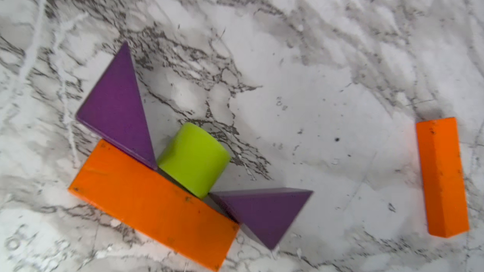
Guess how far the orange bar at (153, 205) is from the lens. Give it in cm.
about 14 cm
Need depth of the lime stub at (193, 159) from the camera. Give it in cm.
about 14 cm
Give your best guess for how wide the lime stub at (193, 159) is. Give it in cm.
about 3 cm
